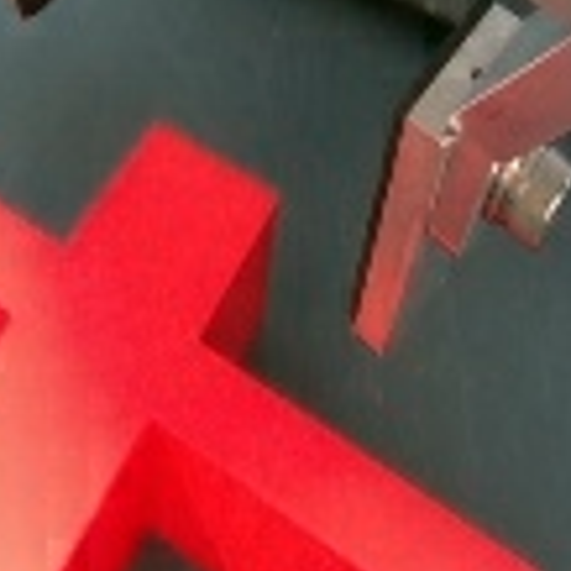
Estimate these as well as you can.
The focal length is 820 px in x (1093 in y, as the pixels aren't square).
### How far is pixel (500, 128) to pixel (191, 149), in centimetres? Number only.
8

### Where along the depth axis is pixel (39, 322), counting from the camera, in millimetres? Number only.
144

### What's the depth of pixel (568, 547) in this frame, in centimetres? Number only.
17

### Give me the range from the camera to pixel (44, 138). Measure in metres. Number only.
0.21

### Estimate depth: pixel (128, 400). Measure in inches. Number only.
5

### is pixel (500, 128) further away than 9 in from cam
nope

